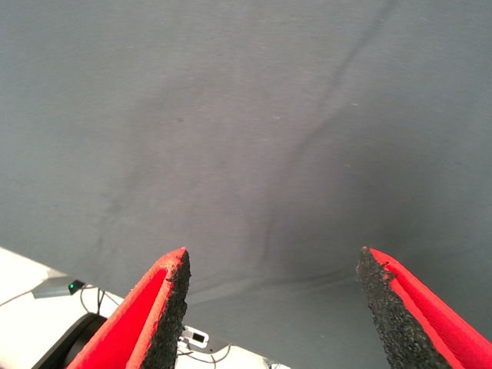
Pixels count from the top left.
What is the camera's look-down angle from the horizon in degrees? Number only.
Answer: 72
